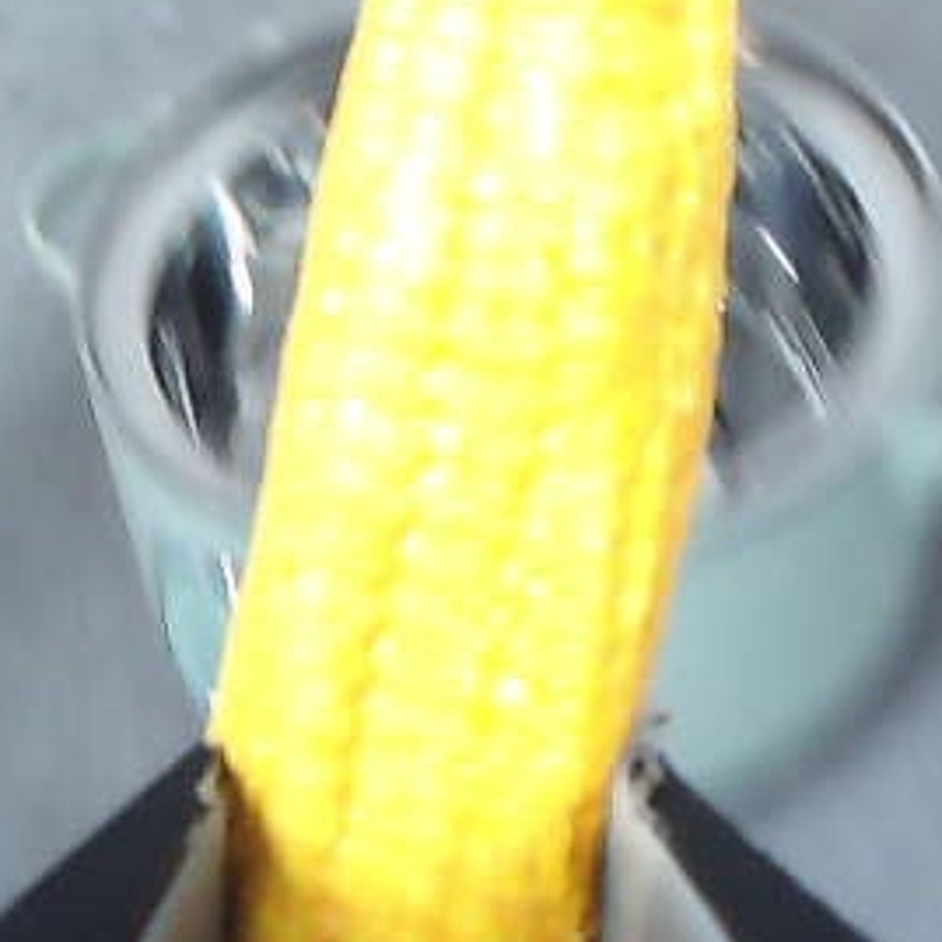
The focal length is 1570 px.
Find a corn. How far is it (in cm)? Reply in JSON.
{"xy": [502, 323], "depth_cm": 11.3}
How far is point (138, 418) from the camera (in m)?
0.414
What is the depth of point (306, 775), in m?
0.118
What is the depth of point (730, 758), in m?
0.419
